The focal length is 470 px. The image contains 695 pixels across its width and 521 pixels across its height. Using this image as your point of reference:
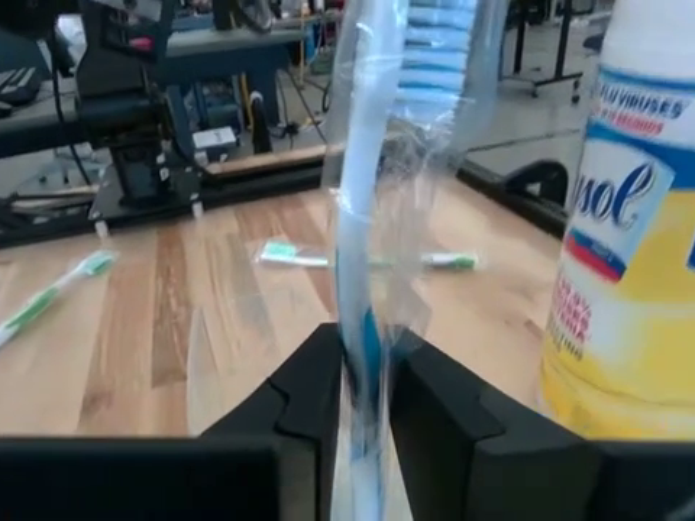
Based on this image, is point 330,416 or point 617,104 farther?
point 617,104

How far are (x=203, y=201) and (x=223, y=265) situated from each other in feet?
0.46

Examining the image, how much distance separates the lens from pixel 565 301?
0.23 m

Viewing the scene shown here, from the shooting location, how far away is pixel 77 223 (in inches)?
19.97

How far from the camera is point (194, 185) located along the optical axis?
21.78 inches

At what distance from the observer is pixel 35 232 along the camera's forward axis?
0.50 metres

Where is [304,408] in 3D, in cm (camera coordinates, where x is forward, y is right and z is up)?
(6.6, -0.6, -2.1)

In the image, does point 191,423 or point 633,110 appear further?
point 191,423

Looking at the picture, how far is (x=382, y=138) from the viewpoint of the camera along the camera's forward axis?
0.08 metres

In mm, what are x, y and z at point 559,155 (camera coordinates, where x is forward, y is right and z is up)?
(3295, 1440, 716)

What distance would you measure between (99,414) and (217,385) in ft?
0.24

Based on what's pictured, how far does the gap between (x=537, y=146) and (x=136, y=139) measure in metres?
3.43

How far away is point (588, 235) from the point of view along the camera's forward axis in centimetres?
19.9

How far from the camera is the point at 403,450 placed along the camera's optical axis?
3.49 inches

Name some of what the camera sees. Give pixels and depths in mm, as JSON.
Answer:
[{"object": "wrapped blue-and-white toothbrush", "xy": [364, 217], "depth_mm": 84}]

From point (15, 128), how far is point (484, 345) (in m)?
0.86

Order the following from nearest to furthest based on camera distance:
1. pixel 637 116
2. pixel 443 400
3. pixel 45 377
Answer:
pixel 443 400, pixel 637 116, pixel 45 377

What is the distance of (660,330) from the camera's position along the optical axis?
0.601ft
